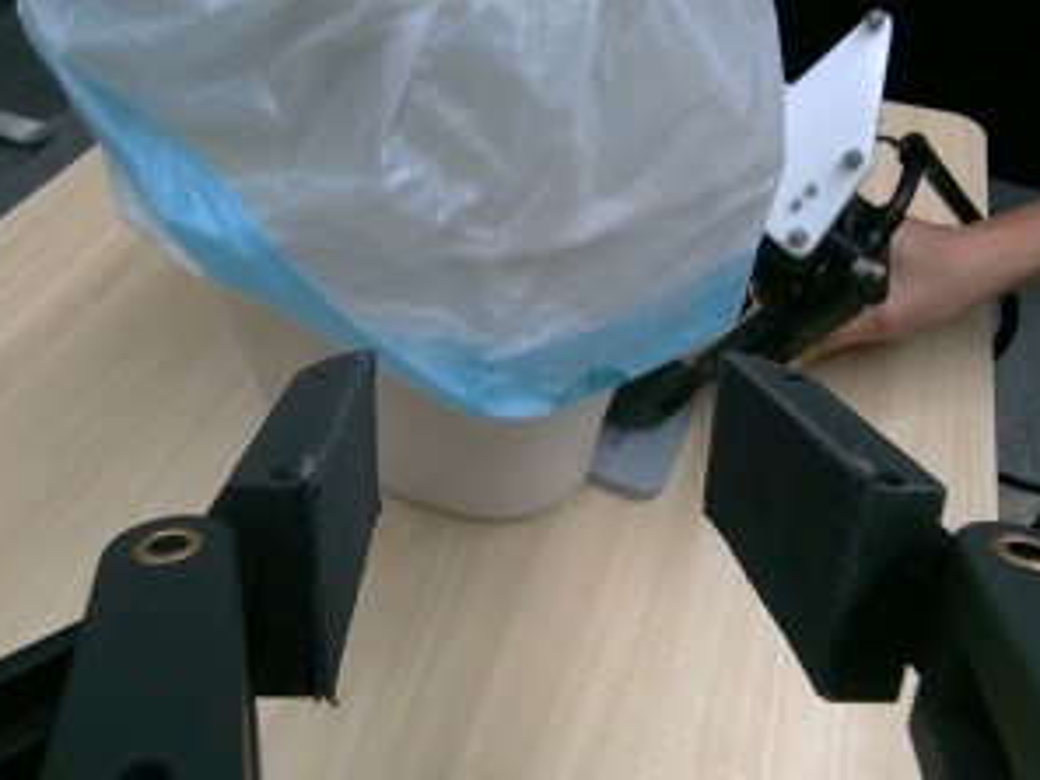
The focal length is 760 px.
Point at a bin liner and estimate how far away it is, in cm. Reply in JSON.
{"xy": [439, 138], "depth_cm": 17.2}
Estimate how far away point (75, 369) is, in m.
0.413
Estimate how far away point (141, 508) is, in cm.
35.3
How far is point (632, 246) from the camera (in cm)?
20.1
